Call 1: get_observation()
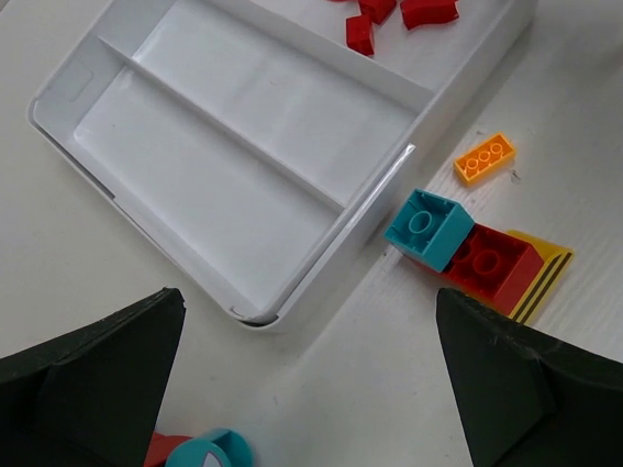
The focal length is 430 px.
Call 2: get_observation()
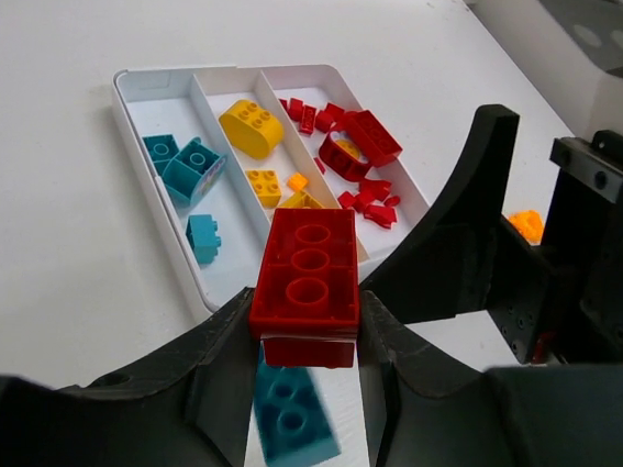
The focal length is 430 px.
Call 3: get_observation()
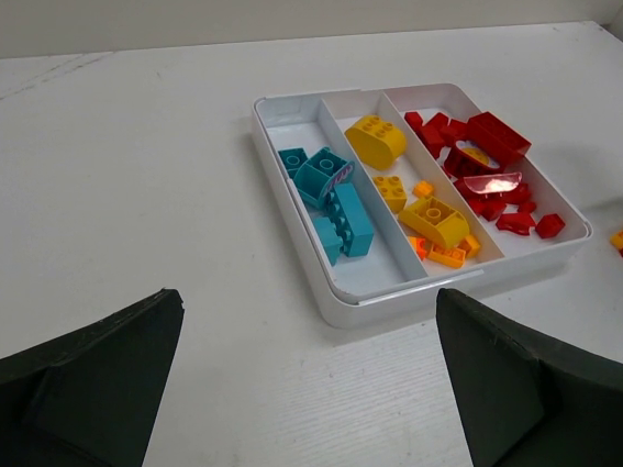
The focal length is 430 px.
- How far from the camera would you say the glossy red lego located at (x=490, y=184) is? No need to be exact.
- Approx. 43 centimetres
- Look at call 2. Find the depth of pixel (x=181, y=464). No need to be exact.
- Approx. 7 centimetres
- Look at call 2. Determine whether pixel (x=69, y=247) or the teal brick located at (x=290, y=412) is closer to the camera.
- The teal brick located at (x=290, y=412)
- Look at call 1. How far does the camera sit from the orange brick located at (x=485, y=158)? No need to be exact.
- Approx. 25 centimetres
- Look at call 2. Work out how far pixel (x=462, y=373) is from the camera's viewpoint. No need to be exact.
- Approx. 7 centimetres
